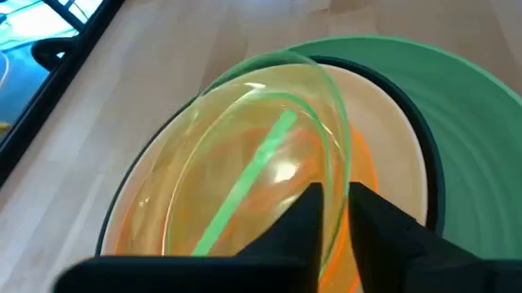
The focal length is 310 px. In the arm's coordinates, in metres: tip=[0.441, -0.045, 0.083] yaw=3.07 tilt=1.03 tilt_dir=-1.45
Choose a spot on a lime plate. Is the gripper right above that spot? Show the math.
Lime plate: at (260, 172)
Going straight down, the gripper lands at: (370, 263)
Error right in the image ≈ -0.054 m
Error up in the image ≈ 0.045 m
Image right, in the arm's axes = (cos(yaw), sin(yaw)) = (cos(3.07), sin(3.07)) = (-0.997, 0.072)
Image up, in the arm's axes = (-sin(yaw), cos(yaw)) = (-0.072, -0.997)
Move = error right · image right + error up · image up = -0.054 · (-0.997, 0.072) + 0.045 · (-0.072, -0.997) = (0.051, -0.049) m
Target = tip + move = (0.441, -0.045) + (0.051, -0.049) = (0.492, -0.094) m
Length of the move = √(0.051² + (-0.049)²) = 0.071 m
Lined up (within 0.02 m)? 0.071 ≥ 0.02, so no
